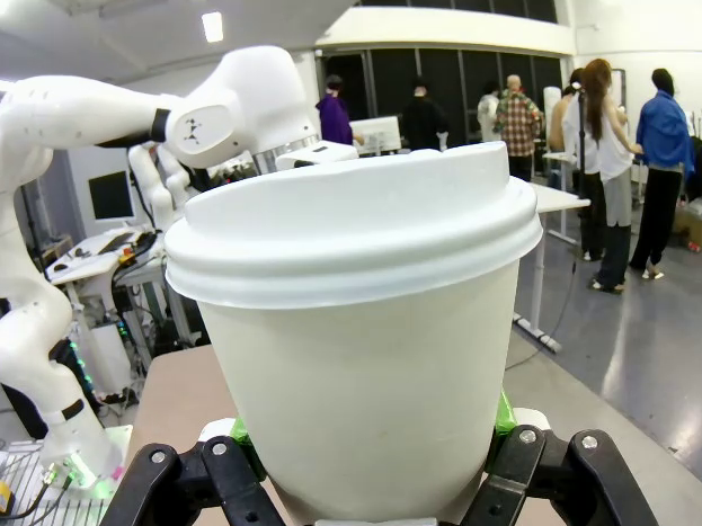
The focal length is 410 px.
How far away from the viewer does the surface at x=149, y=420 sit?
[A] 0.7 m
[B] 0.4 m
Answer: [A] 0.7 m
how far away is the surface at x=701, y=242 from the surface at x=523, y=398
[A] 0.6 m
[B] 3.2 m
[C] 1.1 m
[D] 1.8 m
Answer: [B] 3.2 m
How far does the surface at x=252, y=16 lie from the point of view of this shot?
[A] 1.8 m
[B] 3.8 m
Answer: [B] 3.8 m
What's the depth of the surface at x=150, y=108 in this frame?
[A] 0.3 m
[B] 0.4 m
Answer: [B] 0.4 m
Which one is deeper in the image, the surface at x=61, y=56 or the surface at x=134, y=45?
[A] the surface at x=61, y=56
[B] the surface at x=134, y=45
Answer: [B] the surface at x=134, y=45
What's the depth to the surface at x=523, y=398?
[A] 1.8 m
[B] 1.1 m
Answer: [A] 1.8 m
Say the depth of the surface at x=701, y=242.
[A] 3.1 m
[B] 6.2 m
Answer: [A] 3.1 m
